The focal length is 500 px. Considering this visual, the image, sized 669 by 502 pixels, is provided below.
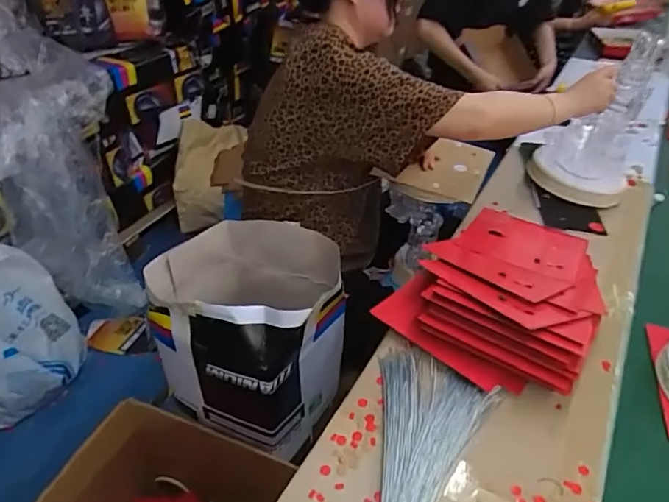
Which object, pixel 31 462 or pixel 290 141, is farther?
pixel 31 462

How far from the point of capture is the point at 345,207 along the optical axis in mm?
1147

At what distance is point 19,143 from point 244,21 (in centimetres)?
140.7

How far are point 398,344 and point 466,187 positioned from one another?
0.410 meters

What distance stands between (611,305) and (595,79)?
424 mm

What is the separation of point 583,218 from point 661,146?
1.584 ft

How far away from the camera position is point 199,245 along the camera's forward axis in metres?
0.951

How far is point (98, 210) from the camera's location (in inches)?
68.24

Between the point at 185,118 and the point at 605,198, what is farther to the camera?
the point at 185,118

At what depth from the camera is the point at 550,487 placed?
629 mm

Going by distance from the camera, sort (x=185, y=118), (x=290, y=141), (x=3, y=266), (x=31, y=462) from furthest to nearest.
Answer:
(x=185, y=118)
(x=31, y=462)
(x=3, y=266)
(x=290, y=141)

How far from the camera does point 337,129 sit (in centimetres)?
94.6

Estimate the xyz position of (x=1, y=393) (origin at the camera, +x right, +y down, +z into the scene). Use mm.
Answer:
(-925, 396, 1393)

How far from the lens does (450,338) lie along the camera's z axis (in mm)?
750

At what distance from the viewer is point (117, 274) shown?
1.881 metres

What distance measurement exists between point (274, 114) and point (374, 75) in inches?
8.89

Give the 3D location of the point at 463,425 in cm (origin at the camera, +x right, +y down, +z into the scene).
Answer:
(17.5, 23.6, 68.1)

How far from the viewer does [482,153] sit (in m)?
1.126

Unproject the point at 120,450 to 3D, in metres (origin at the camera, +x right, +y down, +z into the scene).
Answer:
(-0.533, 0.495, 1.246)

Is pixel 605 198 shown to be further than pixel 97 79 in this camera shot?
No

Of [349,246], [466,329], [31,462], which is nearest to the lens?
[466,329]

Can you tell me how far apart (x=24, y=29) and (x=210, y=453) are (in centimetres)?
157.4

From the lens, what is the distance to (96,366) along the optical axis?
5.544 ft
